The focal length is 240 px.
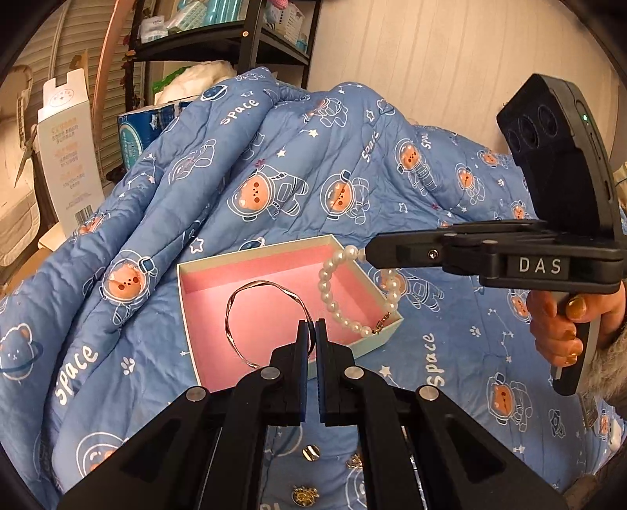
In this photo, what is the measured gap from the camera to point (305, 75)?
1022 millimetres

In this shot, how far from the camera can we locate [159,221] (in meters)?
0.23

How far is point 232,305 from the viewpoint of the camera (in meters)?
0.27

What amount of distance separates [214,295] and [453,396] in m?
0.31

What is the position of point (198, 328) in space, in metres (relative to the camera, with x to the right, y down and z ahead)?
(-0.124, 0.070, 0.234)

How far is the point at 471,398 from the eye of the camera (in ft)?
0.68

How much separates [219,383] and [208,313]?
8.6 centimetres

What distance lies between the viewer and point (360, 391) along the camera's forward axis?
7.2 cm

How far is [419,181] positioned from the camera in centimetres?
47.1

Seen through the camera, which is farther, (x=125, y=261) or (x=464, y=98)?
(x=464, y=98)

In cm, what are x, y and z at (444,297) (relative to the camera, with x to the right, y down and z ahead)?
(20.3, 5.2, 33.0)

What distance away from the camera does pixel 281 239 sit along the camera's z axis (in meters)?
0.35

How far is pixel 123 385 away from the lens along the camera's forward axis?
15.2 centimetres

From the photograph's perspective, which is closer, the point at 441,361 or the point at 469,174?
the point at 441,361

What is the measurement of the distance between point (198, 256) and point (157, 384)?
0.557 feet

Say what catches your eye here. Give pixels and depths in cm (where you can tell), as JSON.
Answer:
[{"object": "quilt", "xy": [313, 165], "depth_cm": 33.3}, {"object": "tall white carton", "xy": [70, 149]}, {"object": "thin twisted metal bangle", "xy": [232, 296]}]

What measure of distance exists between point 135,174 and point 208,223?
155 millimetres

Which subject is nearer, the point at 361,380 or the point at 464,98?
the point at 361,380
